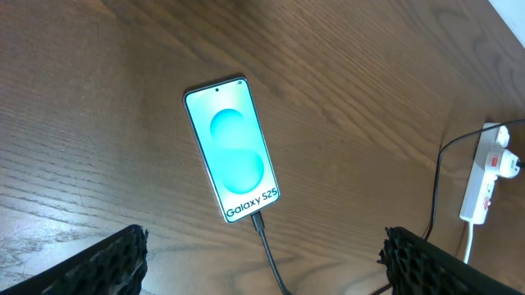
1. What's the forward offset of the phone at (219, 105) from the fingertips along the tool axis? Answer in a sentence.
The forward distance from the fingertips along the approach axis to the phone at (219, 105) is 0.188 m.
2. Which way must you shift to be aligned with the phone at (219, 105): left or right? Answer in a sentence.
Relative to my fingers, the phone at (219, 105) is on my left.
